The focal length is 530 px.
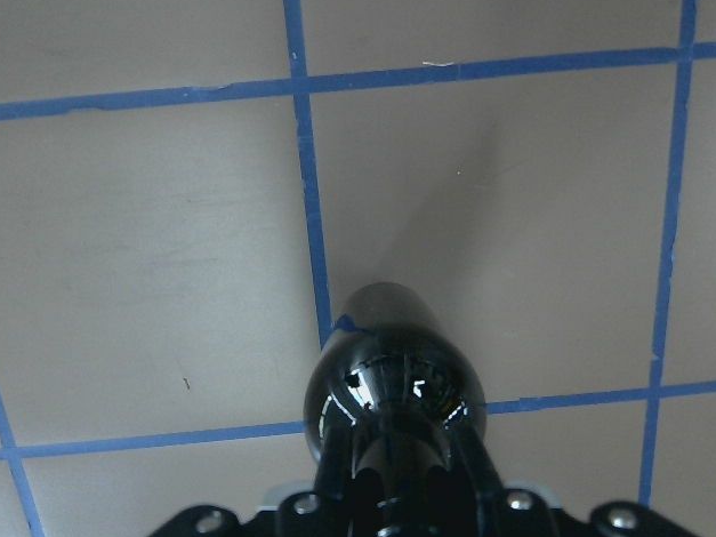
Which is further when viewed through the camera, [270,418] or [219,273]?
[270,418]

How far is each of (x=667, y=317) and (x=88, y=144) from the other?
41.0cm

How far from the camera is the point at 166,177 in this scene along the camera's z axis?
0.338m

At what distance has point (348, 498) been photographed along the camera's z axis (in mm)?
129

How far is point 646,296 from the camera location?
374mm

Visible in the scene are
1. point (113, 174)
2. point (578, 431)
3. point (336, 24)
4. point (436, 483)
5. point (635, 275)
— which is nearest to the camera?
point (436, 483)

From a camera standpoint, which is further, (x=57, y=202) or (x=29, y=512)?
(x=29, y=512)

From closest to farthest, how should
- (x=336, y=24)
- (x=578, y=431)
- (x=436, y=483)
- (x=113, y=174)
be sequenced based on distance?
(x=436, y=483), (x=336, y=24), (x=113, y=174), (x=578, y=431)

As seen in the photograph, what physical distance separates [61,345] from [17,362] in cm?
3.5

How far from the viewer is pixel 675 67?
329 millimetres

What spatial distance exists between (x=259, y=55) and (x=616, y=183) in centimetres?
24.4

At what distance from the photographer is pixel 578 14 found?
1.044 feet

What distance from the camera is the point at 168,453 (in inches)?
15.62

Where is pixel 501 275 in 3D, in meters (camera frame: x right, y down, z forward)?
(0.100, 0.005, 0.365)

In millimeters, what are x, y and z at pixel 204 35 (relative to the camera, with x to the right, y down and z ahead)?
(-91, -139, 314)

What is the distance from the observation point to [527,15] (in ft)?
1.042

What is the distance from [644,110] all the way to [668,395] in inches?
8.40

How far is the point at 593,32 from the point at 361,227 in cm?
18.7

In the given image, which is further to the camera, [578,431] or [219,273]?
[578,431]

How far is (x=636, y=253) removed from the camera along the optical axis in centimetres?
36.4

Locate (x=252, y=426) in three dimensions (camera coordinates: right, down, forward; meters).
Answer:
(-0.078, 0.117, 0.393)

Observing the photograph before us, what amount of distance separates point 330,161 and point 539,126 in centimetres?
13.6

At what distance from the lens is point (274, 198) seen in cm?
34.4
